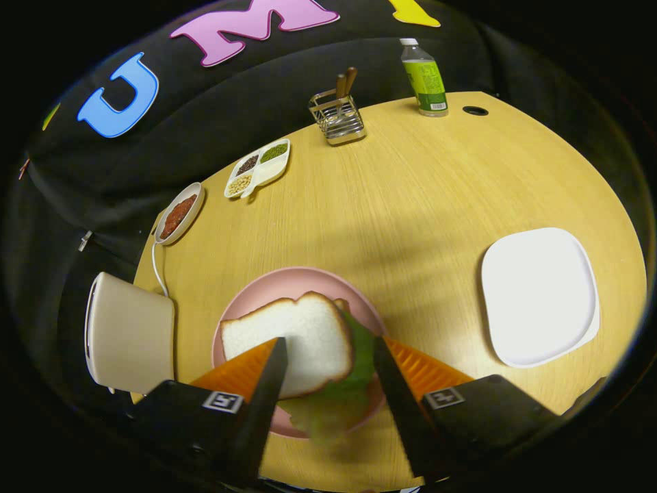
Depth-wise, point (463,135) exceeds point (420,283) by 7.7 centimetres.
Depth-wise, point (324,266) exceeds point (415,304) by 6.5 centimetres.
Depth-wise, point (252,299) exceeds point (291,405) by 8.8 centimetres.
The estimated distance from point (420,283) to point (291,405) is 18.6 centimetres.
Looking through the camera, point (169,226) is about 49.3 centimetres away.
